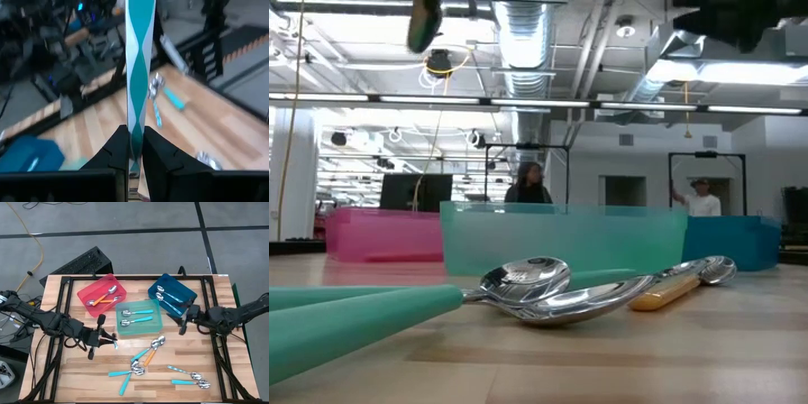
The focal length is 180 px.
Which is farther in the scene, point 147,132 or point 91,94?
point 91,94

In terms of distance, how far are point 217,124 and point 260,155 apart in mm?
101

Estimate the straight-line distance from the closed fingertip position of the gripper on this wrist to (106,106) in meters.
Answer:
0.528

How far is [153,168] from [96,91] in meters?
0.628

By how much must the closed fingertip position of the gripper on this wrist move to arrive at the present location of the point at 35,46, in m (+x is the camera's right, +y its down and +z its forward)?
(-0.174, -0.116, 0.193)

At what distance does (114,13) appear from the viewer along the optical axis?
2.474m

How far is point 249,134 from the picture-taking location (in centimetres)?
38.2

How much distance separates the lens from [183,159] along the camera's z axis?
68 mm

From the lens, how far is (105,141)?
19.85 inches

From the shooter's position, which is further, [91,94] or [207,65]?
[207,65]

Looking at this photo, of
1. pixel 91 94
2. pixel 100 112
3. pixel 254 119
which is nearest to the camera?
pixel 254 119

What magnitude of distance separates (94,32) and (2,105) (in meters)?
2.386

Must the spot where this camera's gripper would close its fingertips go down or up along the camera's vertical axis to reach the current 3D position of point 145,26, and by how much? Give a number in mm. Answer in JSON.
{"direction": "up", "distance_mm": 49}

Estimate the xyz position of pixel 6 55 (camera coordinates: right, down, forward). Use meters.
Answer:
(-0.230, -0.082, 0.306)

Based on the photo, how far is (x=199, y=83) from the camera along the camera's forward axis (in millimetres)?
552

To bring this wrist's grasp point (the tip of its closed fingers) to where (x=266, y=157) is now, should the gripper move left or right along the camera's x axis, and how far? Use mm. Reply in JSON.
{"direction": "right", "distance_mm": 232}

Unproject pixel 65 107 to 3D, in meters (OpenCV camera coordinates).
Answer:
(-0.269, 0.023, 0.681)

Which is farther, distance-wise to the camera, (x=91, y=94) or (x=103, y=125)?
(x=91, y=94)

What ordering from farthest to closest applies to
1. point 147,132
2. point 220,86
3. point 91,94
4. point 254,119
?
1. point 220,86
2. point 91,94
3. point 254,119
4. point 147,132

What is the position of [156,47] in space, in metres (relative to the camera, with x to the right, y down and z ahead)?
(0.078, -0.193, 0.665)

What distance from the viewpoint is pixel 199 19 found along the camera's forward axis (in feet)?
9.716

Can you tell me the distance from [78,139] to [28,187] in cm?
54.9

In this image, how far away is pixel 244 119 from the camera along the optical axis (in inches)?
16.20

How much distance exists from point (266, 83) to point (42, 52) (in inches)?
70.98

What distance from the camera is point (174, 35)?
113.35 inches

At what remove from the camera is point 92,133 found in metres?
0.550

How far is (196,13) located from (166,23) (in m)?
0.507
